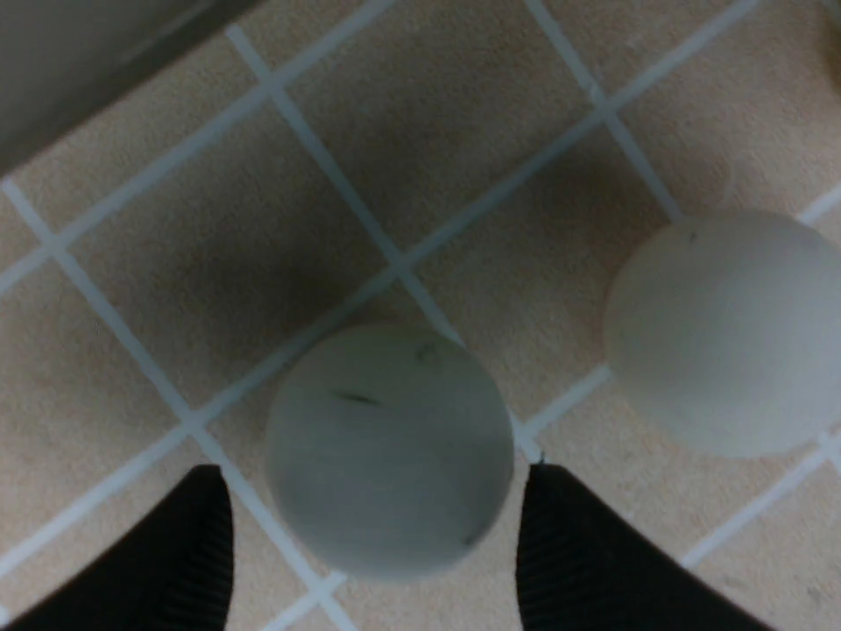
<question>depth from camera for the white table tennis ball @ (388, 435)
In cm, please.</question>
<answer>about 11.1 cm</answer>
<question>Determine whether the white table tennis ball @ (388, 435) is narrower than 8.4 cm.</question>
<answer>yes</answer>
